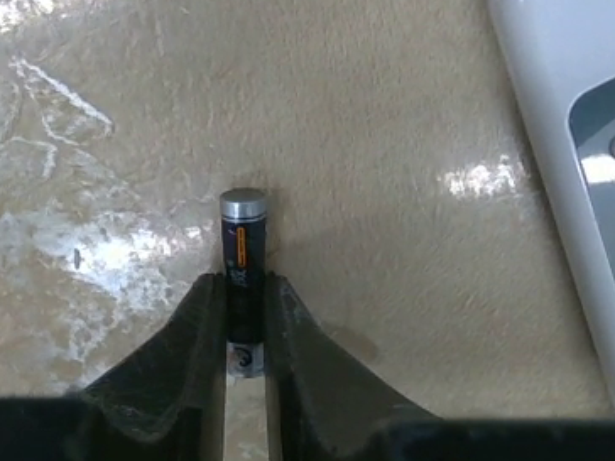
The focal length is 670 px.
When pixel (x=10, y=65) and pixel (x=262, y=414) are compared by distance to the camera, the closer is pixel (x=10, y=65).
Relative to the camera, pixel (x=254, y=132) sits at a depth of 14.0cm.
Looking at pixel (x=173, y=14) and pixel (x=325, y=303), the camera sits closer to pixel (x=173, y=14).
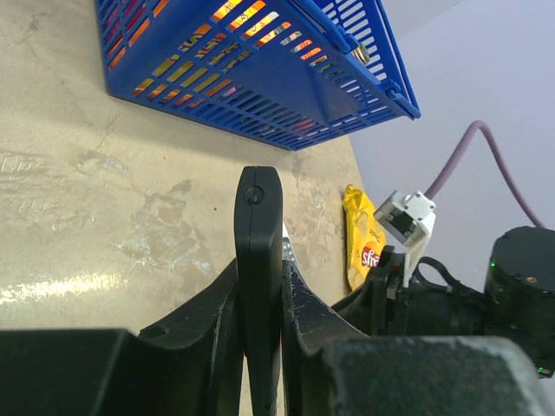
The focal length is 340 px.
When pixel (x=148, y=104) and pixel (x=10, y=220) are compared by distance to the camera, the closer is pixel (x=10, y=220).
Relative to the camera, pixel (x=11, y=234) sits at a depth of 23.1cm.
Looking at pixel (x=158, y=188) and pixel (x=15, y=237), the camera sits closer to pixel (x=15, y=237).
